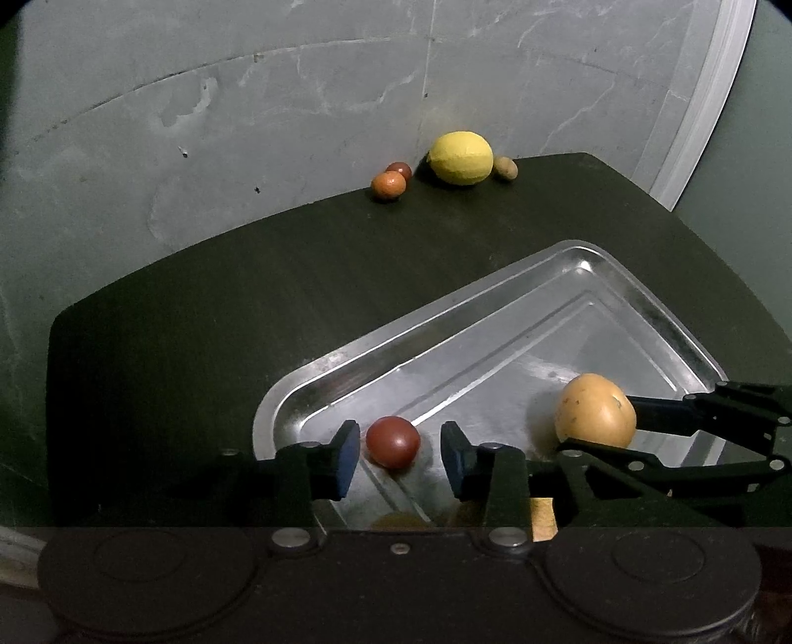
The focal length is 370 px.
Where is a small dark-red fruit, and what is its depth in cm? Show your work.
Position in the image: (392, 441)
Endpoints: (367, 430), (416, 455)
Size in the image = √((416 - 367)² + (455 - 430)²) = 55 px
True size ≈ 2.5 cm
Distance = focal length × true size / size in the image = 370 × 2.5 / 55 = 16.8 cm
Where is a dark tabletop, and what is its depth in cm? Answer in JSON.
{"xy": [248, 307], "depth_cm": 20.8}
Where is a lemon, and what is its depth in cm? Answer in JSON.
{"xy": [461, 158], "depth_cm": 28.1}
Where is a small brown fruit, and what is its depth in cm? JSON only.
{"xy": [506, 168], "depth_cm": 32.2}
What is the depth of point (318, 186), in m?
0.281
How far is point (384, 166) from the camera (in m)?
0.300
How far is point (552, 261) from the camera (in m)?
0.246
